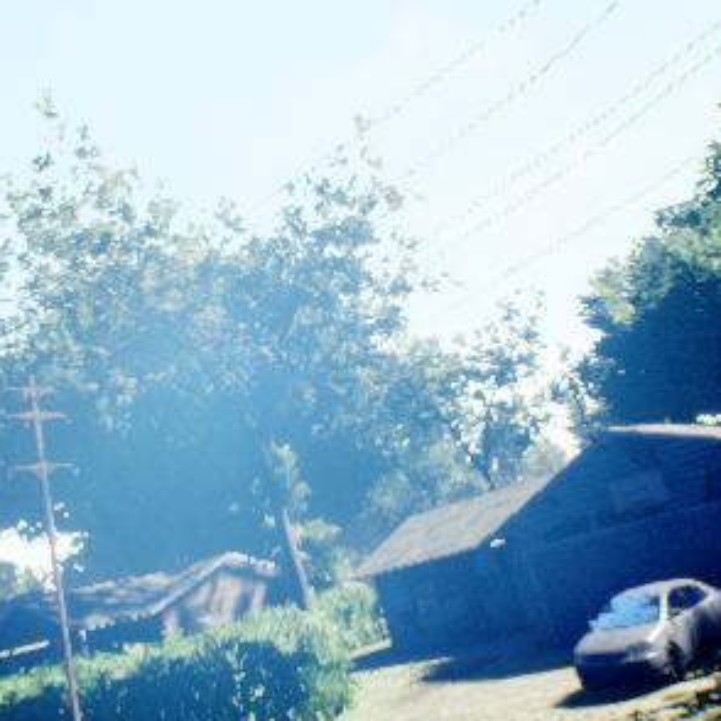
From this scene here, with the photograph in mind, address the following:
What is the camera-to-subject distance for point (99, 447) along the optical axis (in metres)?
67.6

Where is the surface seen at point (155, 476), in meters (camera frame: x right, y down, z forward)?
(-18.03, 10.00, 67.33)

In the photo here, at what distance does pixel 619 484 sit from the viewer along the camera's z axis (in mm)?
25485

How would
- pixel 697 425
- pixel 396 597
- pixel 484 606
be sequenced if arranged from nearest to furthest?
pixel 697 425
pixel 484 606
pixel 396 597

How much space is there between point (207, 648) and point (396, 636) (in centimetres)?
1597

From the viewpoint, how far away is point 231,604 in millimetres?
46598

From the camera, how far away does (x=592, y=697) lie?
17432mm

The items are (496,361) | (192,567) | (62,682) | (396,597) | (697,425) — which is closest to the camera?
(62,682)

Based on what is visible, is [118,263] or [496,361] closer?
[118,263]

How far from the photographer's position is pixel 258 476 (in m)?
68.2

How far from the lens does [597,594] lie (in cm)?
2628

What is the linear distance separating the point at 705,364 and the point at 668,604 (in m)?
39.8

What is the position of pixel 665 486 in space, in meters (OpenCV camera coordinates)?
(8.76, 3.61, 24.66)

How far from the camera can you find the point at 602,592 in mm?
26191

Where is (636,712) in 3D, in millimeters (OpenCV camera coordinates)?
(4776, 6205, 15249)

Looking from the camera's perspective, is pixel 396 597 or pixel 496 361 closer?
pixel 396 597

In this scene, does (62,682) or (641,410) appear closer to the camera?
(62,682)

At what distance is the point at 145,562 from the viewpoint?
7755 centimetres

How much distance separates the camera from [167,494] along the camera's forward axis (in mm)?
65028

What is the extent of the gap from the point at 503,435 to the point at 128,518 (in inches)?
1481

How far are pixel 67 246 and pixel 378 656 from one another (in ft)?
87.2

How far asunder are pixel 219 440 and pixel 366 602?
82.4 ft

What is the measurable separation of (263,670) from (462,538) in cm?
1375
